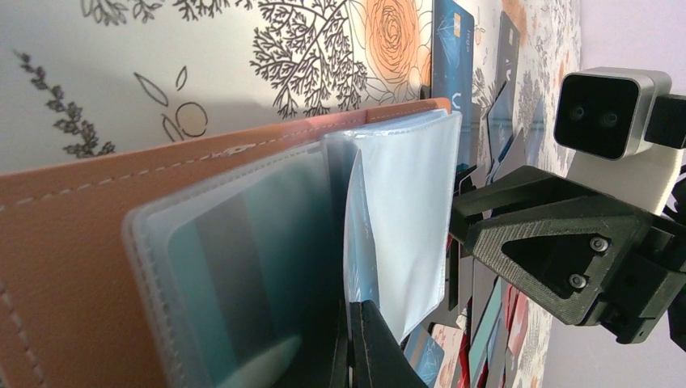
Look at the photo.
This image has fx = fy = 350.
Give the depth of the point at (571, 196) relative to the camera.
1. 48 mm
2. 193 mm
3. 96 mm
2
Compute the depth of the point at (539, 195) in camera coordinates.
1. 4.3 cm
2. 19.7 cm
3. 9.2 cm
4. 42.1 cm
2
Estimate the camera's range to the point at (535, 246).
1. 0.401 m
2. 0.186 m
2
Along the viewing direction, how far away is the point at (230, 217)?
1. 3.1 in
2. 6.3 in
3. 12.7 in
1
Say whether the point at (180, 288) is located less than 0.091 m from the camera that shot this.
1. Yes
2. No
1
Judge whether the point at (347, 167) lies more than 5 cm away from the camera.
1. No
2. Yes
2
